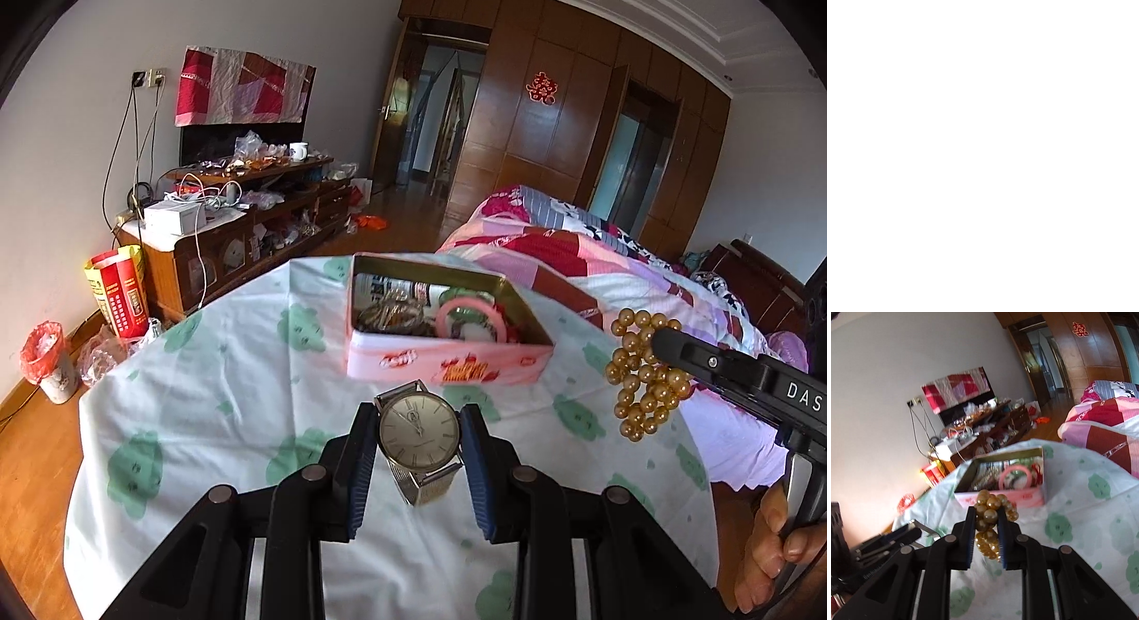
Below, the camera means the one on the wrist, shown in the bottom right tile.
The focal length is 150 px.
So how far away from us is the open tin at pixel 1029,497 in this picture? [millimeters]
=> The open tin at pixel 1029,497 is at a depth of 249 mm.
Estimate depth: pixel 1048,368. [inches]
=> Pixel 1048,368 has a depth from the camera of 126.5 in.
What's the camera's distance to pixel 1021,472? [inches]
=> The camera is separated from pixel 1021,472 by 13.0 in.
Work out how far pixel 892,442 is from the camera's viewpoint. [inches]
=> The estimated depth of pixel 892,442 from the camera is 50.1 in.
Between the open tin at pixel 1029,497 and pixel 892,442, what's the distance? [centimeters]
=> The open tin at pixel 1029,497 and pixel 892,442 sit about 149.7 cm from each other.
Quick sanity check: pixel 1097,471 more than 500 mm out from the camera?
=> Nope.
